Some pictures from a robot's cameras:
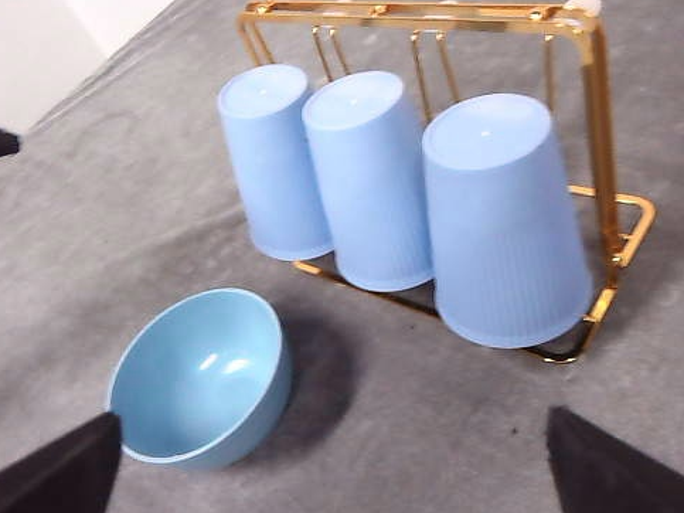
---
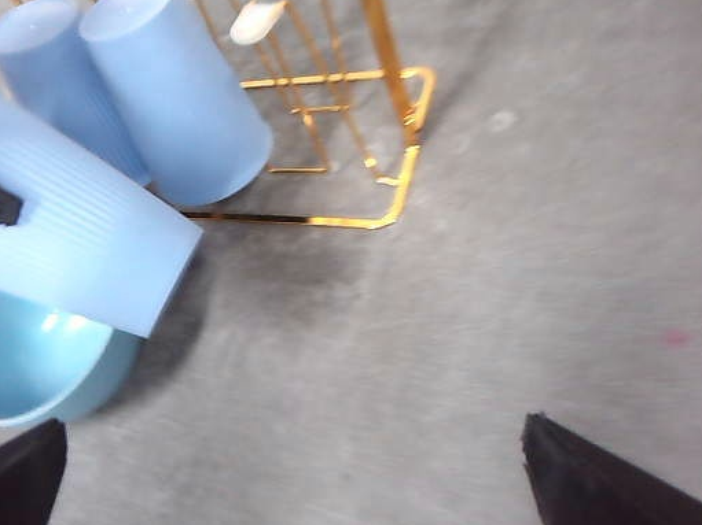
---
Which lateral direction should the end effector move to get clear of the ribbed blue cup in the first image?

left

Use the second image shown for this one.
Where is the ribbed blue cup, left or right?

left

